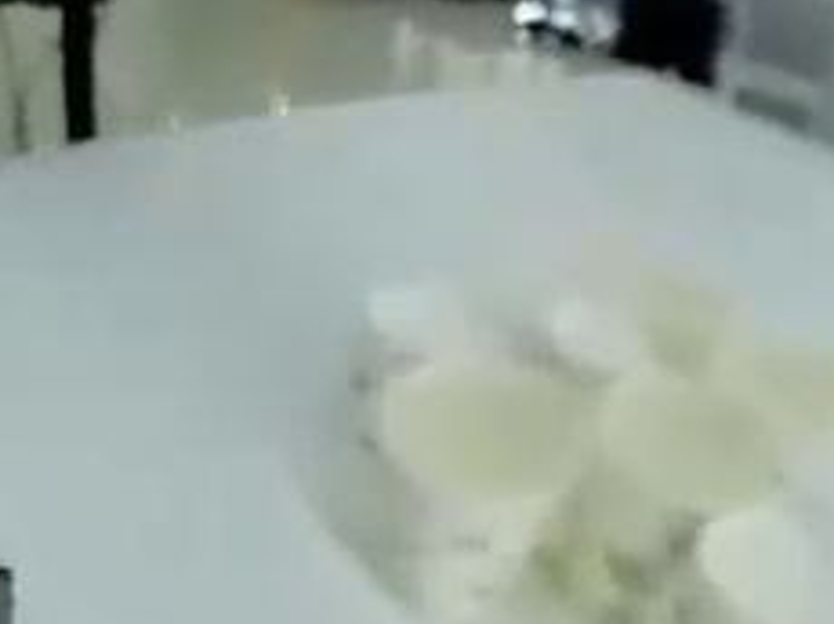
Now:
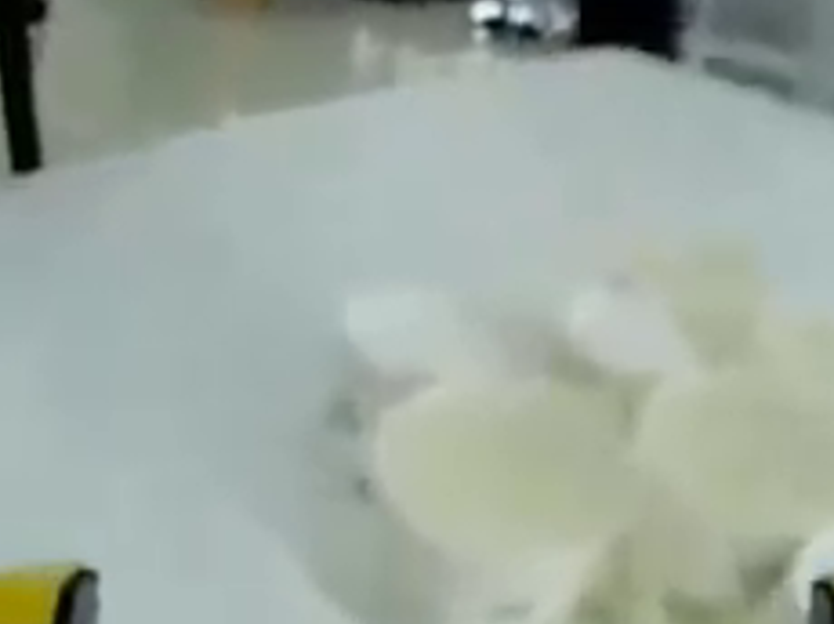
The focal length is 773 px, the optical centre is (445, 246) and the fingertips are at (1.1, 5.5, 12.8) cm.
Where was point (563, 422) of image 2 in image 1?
[538, 403]
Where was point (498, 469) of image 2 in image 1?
[481, 436]
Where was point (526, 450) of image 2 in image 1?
[505, 423]
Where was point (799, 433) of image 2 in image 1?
[733, 431]
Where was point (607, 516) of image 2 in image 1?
[560, 481]
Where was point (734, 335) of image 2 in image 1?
[697, 348]
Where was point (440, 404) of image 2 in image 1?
[432, 380]
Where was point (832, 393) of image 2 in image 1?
[767, 401]
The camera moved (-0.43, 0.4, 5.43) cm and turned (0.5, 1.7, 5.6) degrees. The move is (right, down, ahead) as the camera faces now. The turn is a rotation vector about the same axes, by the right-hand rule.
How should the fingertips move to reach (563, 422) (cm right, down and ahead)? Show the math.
Same point in image 1: (538, 403)
Lens distortion: small
Without the rotation = (538, 403) rotated by (-0.5, -1.7, -5.6) degrees = (530, 401)
Parallax in x = 530 - 563 = -33 px
Pixels from centre = 530 - 445 = 85 px
Depth = (focal length · move right - pixels from centre · move ahead) / parallax = (773 · (-0.43) - 85 · 5.43) / (-33) = (-332.39 - 461.55) / (-33) = -793.94 / (-33) = 24.1 cm
Right of the camera ≈ 3.8 cm
Down from the camera ≈ 5.6 cm
From the fingertips = (right, down, depth) - fingertips = (3.8, 5.6, 24.1) - (1.1, 5.5, 12.8) = (2.7, 0.1, 11.3) cm
Between the fingers? no
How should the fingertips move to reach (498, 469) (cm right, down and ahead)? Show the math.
Same point in image 1: (481, 436)
Lens distortion: too large to triangulate
Depth by eye ≈ 20.8 cm
Right of the camera ≈ 1.5 cm
Down from the camera ≈ 6.2 cm
From the fingertips = (right, down, depth) - fingertips = (1.5, 6.2, 20.8) - (1.1, 5.5, 12.8) = (0.4, 0.7, 8.0) cm
Between the fingers? no
